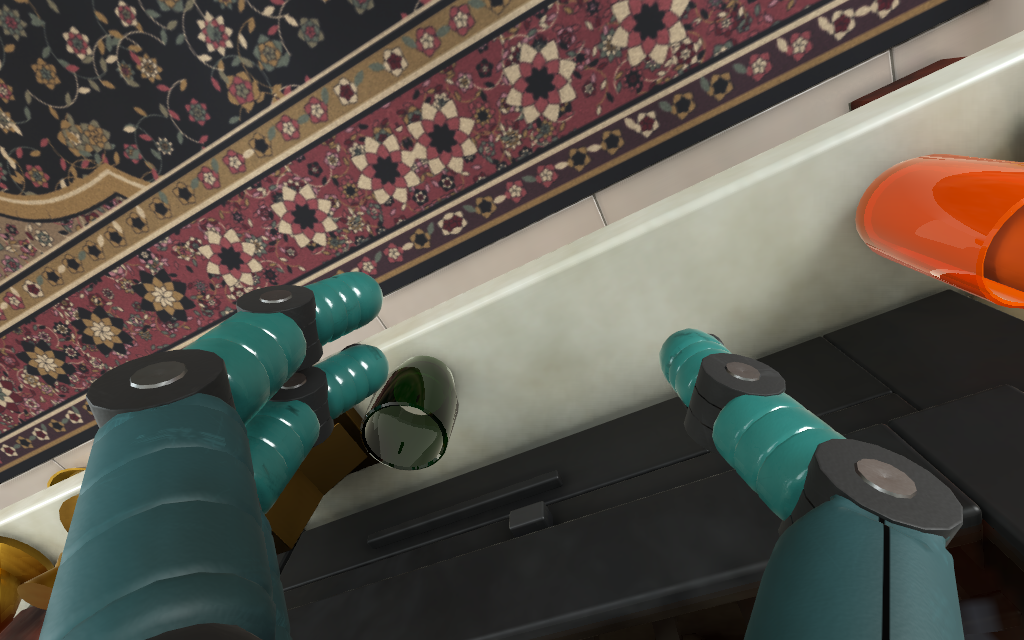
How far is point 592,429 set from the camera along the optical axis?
0.333 meters

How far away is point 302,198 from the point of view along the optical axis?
0.650 m

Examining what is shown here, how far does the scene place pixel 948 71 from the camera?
256 millimetres

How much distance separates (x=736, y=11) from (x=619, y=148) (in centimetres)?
20.1

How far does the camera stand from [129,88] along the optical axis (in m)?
0.592

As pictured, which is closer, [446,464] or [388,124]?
[446,464]

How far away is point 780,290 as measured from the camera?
0.294 metres

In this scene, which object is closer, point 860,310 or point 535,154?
point 860,310

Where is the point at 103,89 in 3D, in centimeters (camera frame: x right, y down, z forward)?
(-55.7, -31.4, 59.3)

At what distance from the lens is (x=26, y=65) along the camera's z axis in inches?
22.96

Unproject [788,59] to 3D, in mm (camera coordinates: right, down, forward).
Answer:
(352, -332, 554)

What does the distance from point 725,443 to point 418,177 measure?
613 millimetres

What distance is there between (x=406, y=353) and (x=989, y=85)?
38.4 cm

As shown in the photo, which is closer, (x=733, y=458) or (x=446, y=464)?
(x=733, y=458)

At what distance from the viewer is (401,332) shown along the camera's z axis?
1.077 feet

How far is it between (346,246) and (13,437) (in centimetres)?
84.8

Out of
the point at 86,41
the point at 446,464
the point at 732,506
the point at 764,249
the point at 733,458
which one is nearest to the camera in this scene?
the point at 733,458

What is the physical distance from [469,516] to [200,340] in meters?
0.272

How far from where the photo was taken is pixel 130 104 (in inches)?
23.64

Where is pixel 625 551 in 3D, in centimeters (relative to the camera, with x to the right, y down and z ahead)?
(5.6, 11.3, 21.3)

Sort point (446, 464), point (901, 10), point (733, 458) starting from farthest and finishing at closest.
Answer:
point (901, 10), point (446, 464), point (733, 458)

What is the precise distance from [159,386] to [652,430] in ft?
0.949

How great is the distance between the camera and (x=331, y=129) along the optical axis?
1.990 ft
